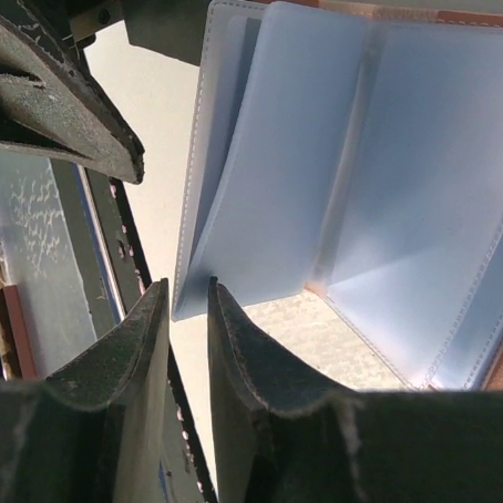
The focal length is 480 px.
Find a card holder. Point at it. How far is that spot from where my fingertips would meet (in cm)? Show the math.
Where the fingertips would meet: at (187, 291), depth ~ 14.9 cm
Card holder: at (366, 206), depth ~ 16.5 cm
Forward = object depth - fingertip depth = 16.5 - 14.9 = 1.6 cm
Right of the fingertips ~ 6.1 cm
Down from the fingertips ~ -2.7 cm
Straight-line distance = sqrt(forward**2 + right**2 + down**2) = sqrt(1.6**2 + 6.1**2 + (-2.7)**2) = 6.9 cm
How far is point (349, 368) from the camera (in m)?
0.184
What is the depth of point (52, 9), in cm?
16.9
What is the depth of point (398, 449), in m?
0.031
